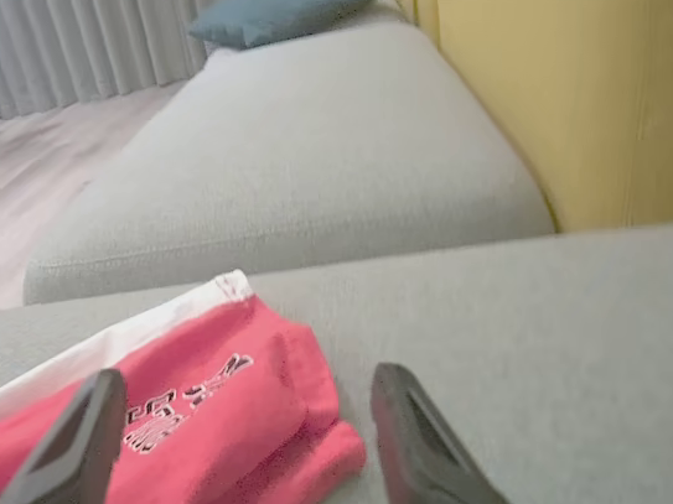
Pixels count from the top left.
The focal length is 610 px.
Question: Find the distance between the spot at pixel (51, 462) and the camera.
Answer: 0.3 ft

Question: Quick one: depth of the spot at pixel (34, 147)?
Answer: 9.3 ft

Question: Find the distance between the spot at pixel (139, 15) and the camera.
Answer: 11.8 ft

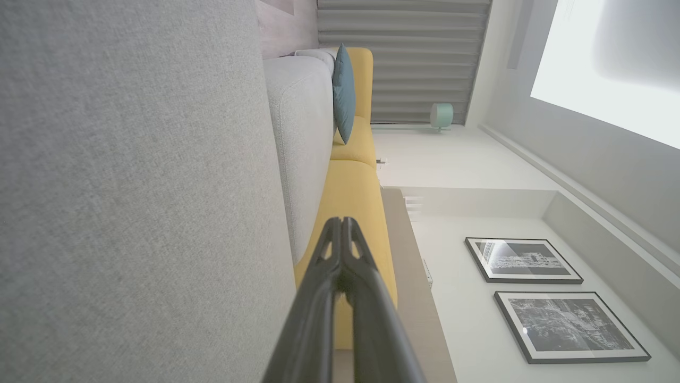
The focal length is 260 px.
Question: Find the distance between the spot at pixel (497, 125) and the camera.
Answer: 11.2 ft

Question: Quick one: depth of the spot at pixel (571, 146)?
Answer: 7.5 ft

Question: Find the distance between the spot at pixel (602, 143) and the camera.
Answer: 6.5 ft

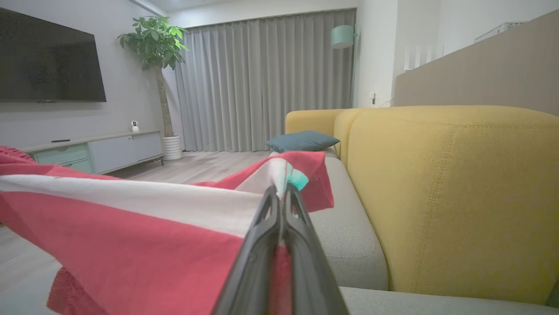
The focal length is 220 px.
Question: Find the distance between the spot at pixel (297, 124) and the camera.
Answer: 9.2 ft

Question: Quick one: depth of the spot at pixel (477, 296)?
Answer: 1.4 ft

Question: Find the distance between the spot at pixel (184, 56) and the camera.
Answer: 11.4 ft

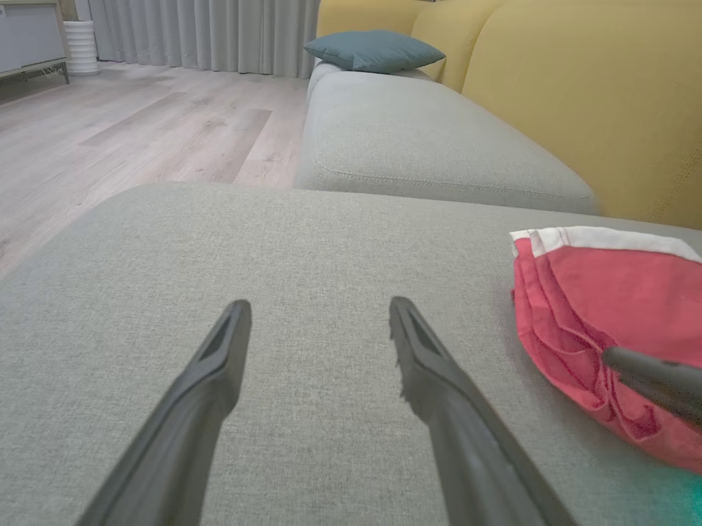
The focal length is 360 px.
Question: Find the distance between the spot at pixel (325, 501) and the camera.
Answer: 0.5 ft

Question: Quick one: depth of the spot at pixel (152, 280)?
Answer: 0.9 ft

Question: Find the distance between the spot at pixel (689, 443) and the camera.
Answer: 0.6 ft

